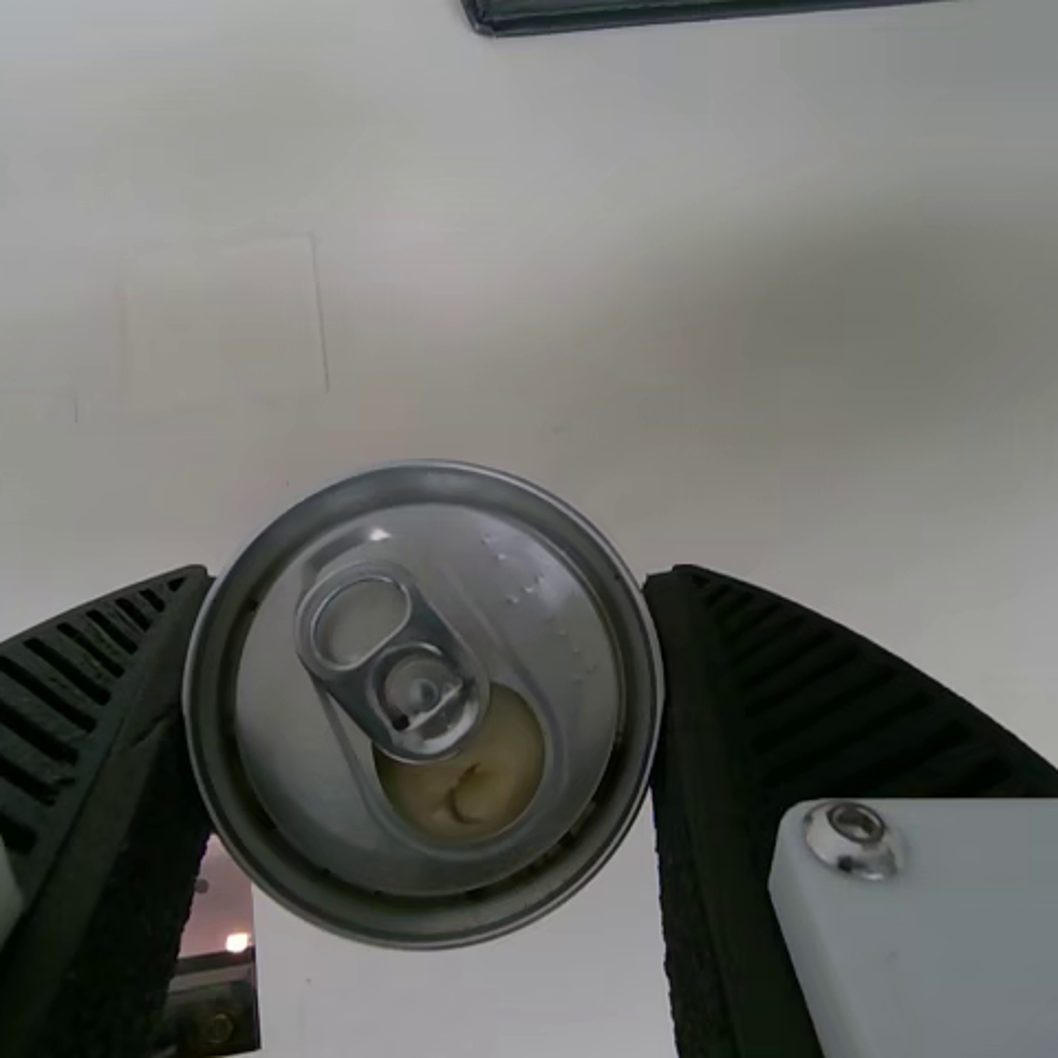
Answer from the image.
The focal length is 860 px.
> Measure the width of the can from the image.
roughly 5.7 centimetres
